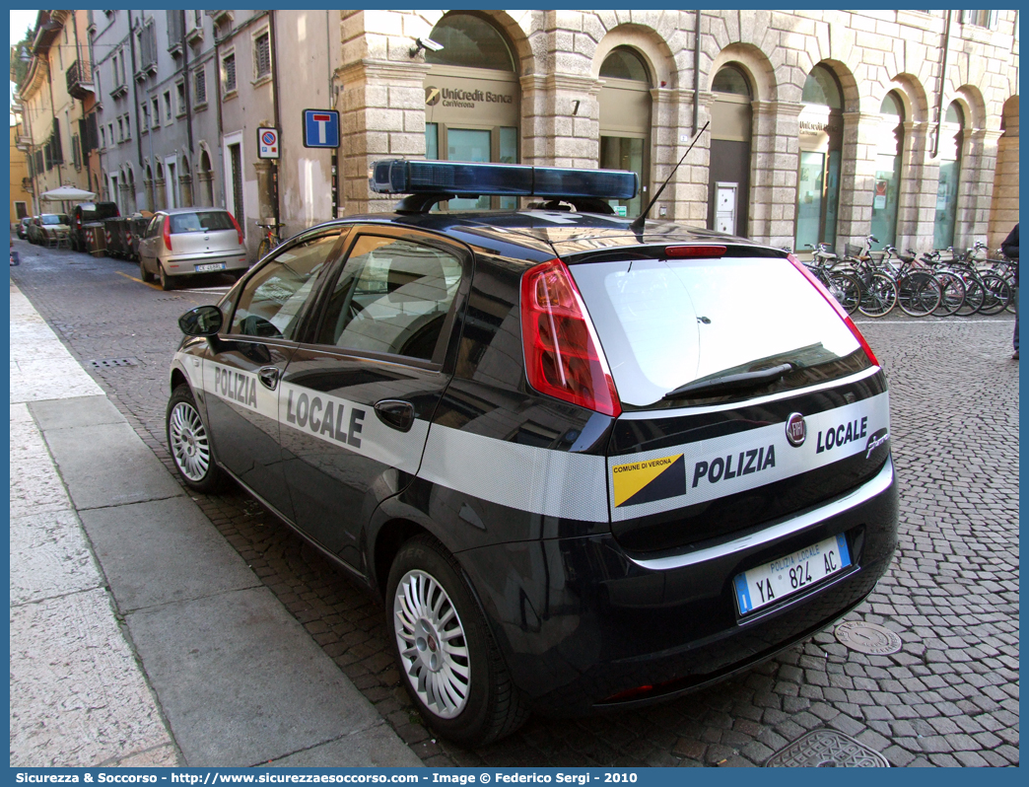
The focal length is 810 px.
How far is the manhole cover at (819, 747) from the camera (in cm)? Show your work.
Edge pixels: (763, 764), (890, 764)
Actual size: about 38.3 cm
Apparent size = 890 - 763 = 127 px
Distance from the camera = focal length * actual size / apparent size = 810 * 38.3 / 127 = 244.3 cm
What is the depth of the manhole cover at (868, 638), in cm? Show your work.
Edge pixels: (835, 628), (901, 648)
Actual size: about 26.3 cm
Apparent size = sqrt((901 - 835)^2 + (648 - 628)^2) = 69 px
Distance from the camera = focal length * actual size / apparent size = 810 * 26.3 / 69 = 308.7 cm
